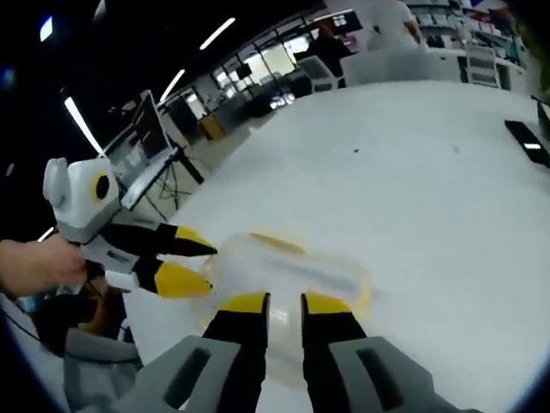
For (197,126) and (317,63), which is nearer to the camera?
(317,63)

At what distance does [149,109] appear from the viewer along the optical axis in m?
0.510

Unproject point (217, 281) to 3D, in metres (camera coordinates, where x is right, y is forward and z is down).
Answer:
(-0.093, 0.287, 0.120)

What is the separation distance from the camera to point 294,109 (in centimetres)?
80.9

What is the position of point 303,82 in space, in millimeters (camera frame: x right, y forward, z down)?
(567, 3426, -2573)

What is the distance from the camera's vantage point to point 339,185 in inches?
12.23

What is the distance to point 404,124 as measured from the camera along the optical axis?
34.5 centimetres

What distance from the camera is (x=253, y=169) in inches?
20.19

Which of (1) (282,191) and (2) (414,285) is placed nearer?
(2) (414,285)

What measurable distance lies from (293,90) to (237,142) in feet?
5.747

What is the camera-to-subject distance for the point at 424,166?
0.244m

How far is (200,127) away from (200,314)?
17.941 ft

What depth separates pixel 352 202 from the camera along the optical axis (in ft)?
0.893

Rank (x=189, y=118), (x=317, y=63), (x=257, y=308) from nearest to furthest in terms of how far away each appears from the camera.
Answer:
(x=257, y=308) < (x=317, y=63) < (x=189, y=118)

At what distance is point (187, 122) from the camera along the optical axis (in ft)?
15.199

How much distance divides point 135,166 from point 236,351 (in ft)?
17.723

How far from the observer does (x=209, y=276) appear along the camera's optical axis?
0.304 metres

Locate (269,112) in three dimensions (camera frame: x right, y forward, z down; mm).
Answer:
(-148, 4367, -2307)

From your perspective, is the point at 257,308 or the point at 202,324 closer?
the point at 257,308

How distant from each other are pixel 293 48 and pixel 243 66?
1.416m

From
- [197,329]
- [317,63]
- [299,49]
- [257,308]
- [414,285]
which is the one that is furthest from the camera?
[299,49]

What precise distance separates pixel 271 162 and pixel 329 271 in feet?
1.127

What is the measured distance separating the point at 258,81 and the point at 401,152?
17.337ft
